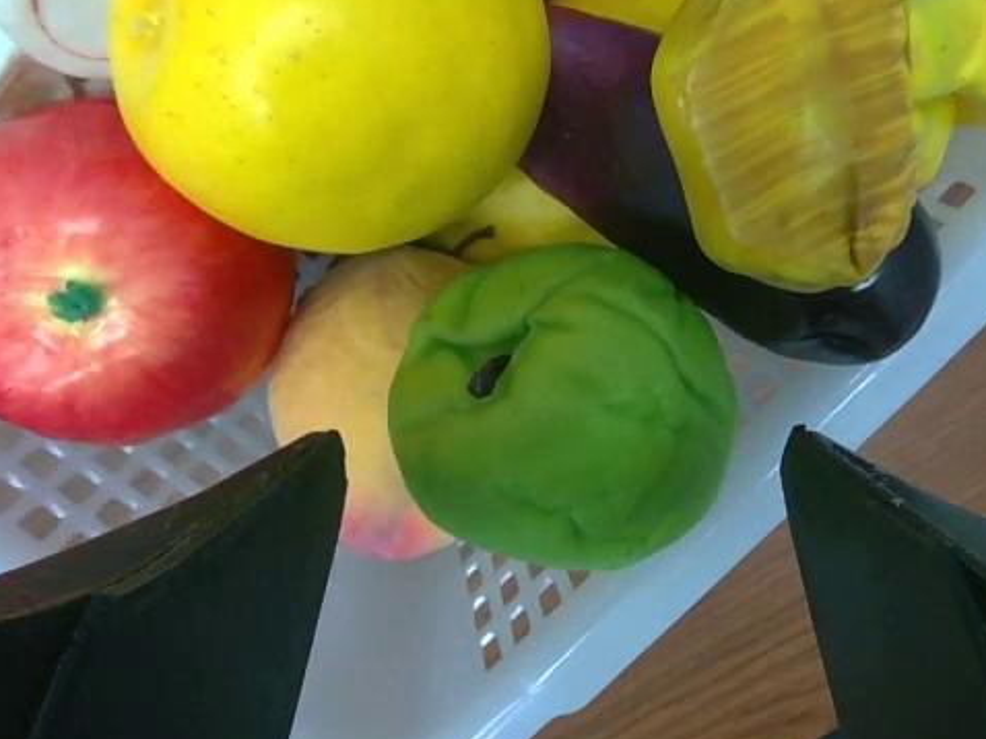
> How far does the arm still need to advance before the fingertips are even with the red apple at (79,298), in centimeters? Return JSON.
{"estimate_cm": 2.5}
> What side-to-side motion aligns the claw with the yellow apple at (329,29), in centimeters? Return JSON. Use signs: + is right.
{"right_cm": -3.6}
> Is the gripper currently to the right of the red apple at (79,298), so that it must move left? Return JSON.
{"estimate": true}
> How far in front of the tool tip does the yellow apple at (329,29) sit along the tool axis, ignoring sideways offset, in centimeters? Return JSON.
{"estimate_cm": 3.7}
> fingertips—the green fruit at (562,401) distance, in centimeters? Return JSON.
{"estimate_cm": 1.6}
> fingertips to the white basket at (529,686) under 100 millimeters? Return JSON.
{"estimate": true}
